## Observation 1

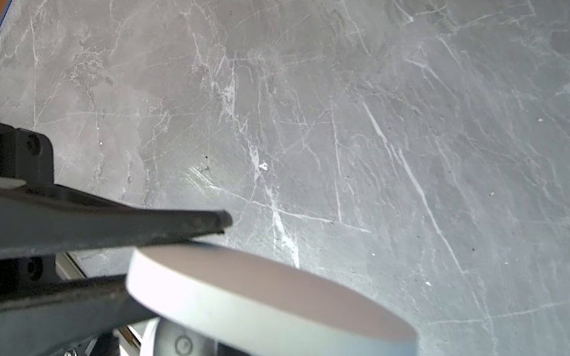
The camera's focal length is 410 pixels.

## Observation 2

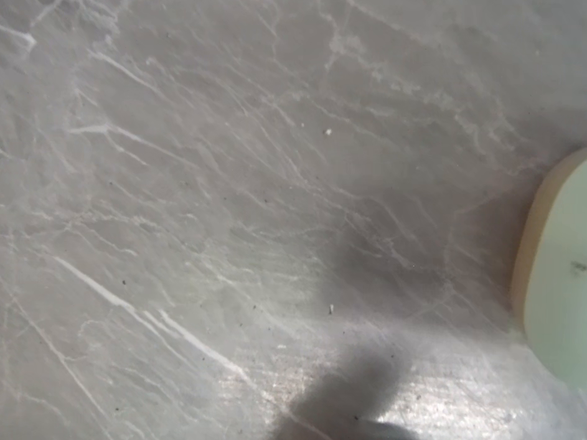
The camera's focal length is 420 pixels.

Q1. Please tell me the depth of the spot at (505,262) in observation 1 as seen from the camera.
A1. 32.4 cm

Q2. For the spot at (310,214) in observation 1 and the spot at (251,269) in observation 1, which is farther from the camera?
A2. The spot at (310,214) in observation 1

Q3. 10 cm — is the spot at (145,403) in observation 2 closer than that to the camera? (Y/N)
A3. N

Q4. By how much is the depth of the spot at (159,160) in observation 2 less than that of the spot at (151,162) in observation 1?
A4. 24.8 cm

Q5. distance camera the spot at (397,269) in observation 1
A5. 34.0 cm

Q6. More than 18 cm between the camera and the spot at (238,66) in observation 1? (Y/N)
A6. Y

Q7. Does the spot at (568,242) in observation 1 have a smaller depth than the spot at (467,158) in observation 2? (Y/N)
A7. N

